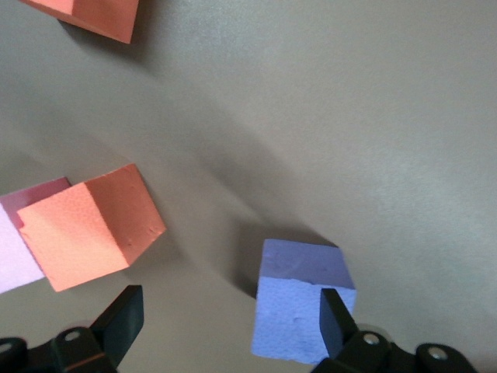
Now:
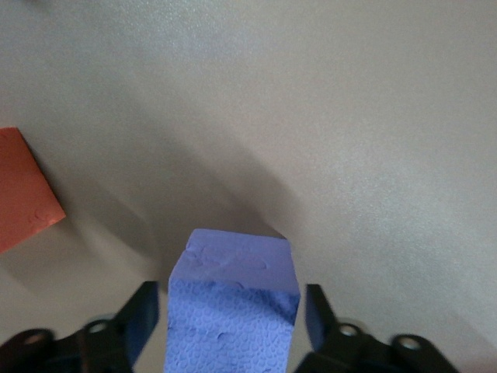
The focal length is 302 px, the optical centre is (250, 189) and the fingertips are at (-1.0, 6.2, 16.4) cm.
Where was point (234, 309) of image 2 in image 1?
[306, 300]
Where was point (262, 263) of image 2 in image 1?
[323, 266]
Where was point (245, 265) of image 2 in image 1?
[310, 267]
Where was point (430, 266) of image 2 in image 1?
[461, 271]
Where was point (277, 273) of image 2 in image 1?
[336, 274]
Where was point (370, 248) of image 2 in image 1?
[409, 255]
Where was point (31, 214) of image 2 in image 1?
[147, 228]
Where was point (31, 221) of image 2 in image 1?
[148, 234]
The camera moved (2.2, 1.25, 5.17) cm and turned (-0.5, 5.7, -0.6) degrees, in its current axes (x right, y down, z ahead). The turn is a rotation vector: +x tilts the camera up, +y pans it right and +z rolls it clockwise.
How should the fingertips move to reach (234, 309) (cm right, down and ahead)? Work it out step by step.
In image 1: (306, 300)
Lens distortion: small
Without the rotation = (306, 300) rotated by (0.5, -5.7, 0.6) degrees = (274, 296)
Disparity in x = 274 - 234 = 40 px
Pixels from centre = 274 - 250 = 24 px
Depth = (focal length · move right - pixels from centre · move ahead) / disparity = (302 · 2.2 - 24 · 5.17) / 40 = (664.4 - 124.08) / 40 = 540.32 / 40 = 13.5 cm
Right of the camera = (x - centre x) · depth / focal length = (234 - 250) · 13.5 / 302 = -0.7 cm
Down from the camera = (y - centre y) · depth / focal length = (309 - 189) · 13.5 / 302 = 5.4 cm
Offset = (right, down, depth) - fingertips = (-0.7, 5.4, 13.5) - (-1.0, 6.2, 16.4) = (0.3, -0.8, -2.9) cm
Between the fingers? maybe
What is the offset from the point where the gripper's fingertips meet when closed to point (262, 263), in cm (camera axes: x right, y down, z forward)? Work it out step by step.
In image 1: (323, 266)
Lens distortion: small
Without the rotation = (323, 266) rotated by (0.5, -5.7, 0.6) degrees = (291, 262)
Disparity in x = 291 - 262 = 29 px
Pixels from centre = 291 - 250 = 41 px
Depth = (focal length · move right - pixels from centre · move ahead) / disparity = (302 · 2.2 - 41 · 5.17) / 29 = (664.4 - 211.97) / 29 = 452.43 / 29 = 15.6 cm
Right of the camera = (x - centre x) · depth / focal length = (262 - 250) · 15.6 / 302 = 0.6 cm
Down from the camera = (y - centre y) · depth / focal length = (263 - 189) · 15.6 / 302 = 3.8 cm
Offset = (right, down, depth) - fingertips = (0.6, 3.8, 15.6) - (-1.0, 6.2, 16.4) = (1.6, -2.4, -0.8) cm
Between the fingers? no
